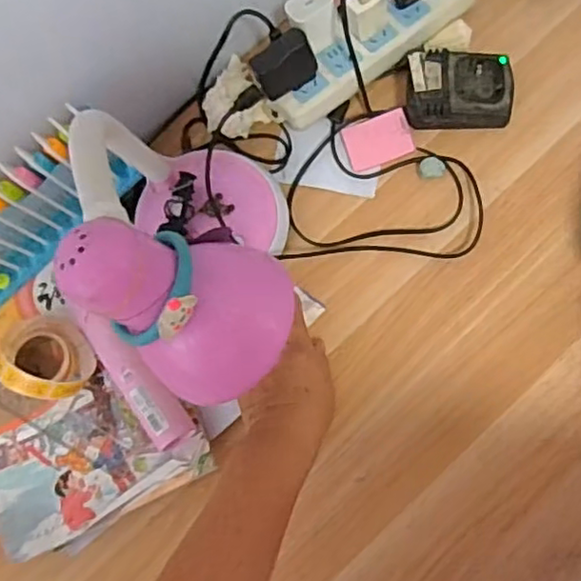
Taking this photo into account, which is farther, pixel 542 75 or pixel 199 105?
pixel 199 105

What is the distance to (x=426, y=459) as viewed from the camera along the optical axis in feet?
1.809

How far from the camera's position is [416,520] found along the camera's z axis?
54.1cm

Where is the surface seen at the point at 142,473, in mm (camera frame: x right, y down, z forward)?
(-123, 162, 575)

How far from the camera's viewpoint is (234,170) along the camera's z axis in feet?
2.001

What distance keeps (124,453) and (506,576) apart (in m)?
0.354

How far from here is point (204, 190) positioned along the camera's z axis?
0.594 metres

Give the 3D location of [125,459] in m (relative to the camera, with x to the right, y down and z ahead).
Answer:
(-0.138, 0.150, 0.580)

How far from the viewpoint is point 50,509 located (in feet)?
1.896

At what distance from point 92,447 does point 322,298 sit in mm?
240

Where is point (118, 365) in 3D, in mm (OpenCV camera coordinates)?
(-139, 65, 566)

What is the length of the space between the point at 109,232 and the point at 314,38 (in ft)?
1.072

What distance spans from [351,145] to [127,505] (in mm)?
386

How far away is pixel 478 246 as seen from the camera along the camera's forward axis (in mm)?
572

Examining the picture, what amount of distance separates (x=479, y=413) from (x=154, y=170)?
0.358 m

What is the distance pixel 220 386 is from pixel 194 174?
25.3cm

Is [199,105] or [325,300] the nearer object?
[325,300]

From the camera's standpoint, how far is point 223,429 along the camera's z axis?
0.587 metres

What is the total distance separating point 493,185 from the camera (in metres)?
0.582

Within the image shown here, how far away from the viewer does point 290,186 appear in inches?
24.62
